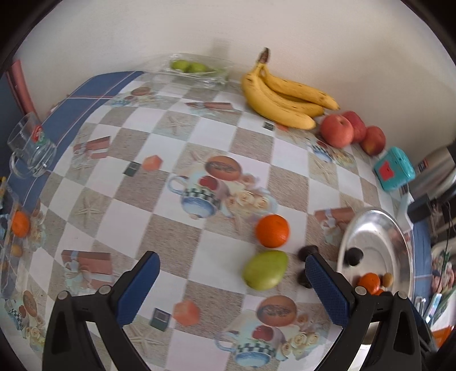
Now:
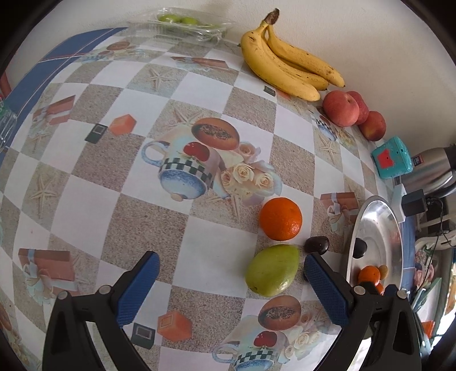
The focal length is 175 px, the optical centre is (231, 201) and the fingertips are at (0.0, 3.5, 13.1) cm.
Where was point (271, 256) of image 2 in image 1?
[261, 257]
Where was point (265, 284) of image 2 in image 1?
[256, 279]
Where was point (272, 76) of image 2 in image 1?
[270, 112]
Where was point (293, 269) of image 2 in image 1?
[280, 269]
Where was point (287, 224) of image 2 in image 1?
[275, 233]
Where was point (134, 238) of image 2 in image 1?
[162, 244]
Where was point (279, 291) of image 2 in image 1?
[270, 287]
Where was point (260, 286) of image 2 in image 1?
[252, 281]
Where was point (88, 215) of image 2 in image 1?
[127, 227]
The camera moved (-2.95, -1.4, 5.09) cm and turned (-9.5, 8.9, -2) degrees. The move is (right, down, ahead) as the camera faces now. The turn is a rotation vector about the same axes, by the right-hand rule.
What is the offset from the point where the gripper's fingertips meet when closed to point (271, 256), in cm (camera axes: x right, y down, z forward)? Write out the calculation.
Same point in image 1: (261, 257)
Lens distortion: small
Without the rotation = (261, 257) rotated by (9.5, -8.9, 2) degrees = (231, 226)
Shift in x = 231 − 271 = -40 px
Pixels from centre = 231 − 231 = 0 px
Depth = (focal length × move right − pixels from centre × move ahead) ÷ shift = (175 × (-2.95) − 0 × 5.09) ÷ (-40) = (-516.25 − 0) ÷ (-40) = -516.25 ÷ (-40) = 12.9 cm
Right of the camera ≈ 3.1 cm
Down from the camera ≈ 4.3 cm
Offset = (right, down, depth) − fingertips = (3.1, 4.3, 12.9) − (0.0, 3.5, 13.1) = (3.1, 0.8, -0.2) cm
Would closing now pinch that exact spot? maybe
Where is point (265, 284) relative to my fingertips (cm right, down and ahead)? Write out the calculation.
Same point in image 1: (256, 279)
Lens distortion: small
Without the rotation = (256, 279) rotated by (9.5, -8.9, 2) degrees = (226, 246)
Shift in x = 226 − 265 = -39 px
Pixels from centre = 226 − 231 = -5 px
Depth = (focal length × move right − pixels from centre × move ahead) ÷ shift = (175 × (-2.95) − (-5) × 5.09) ÷ (-39) = (-516.25 − (-25.45)) ÷ (-39) = -490.8 ÷ (-39) = 12.6 cm
Right of the camera ≈ 2.7 cm
Down from the camera ≈ 6.6 cm
Offset = (right, down, depth) − fingertips = (2.7, 6.6, 12.6) − (0.0, 3.5, 13.1) = (2.7, 3.1, -0.5) cm
Would closing now pinch that exact spot? no
